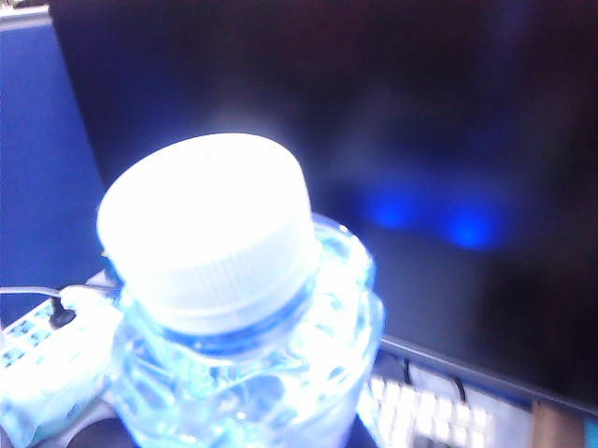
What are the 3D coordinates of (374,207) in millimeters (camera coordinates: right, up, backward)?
(60, 13, -364)

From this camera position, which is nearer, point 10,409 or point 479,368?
point 479,368

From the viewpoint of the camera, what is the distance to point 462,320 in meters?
0.387

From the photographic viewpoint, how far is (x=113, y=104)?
459 millimetres

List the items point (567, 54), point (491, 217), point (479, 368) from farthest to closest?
1. point (479, 368)
2. point (491, 217)
3. point (567, 54)

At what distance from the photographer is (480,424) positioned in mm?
523

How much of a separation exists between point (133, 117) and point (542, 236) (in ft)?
1.313

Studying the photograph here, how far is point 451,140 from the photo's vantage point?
298 mm

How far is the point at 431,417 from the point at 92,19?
0.560 metres

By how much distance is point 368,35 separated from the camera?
0.933ft

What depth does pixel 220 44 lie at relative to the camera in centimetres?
34.7

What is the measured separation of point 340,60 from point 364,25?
3.0 centimetres

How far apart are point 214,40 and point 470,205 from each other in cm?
24.1

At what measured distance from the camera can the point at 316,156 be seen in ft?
1.198

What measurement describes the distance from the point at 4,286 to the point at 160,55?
0.533 metres

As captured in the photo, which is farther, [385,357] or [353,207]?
[385,357]

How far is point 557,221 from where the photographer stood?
0.293 metres

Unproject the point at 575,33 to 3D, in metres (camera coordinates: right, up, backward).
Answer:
(0.145, 0.102, -0.227)

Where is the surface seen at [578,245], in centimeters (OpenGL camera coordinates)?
(18.9, -1.6, -29.4)

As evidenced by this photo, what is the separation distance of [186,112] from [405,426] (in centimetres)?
42.6

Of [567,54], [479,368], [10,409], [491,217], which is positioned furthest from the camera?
[10,409]

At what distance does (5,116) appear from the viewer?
2.068ft
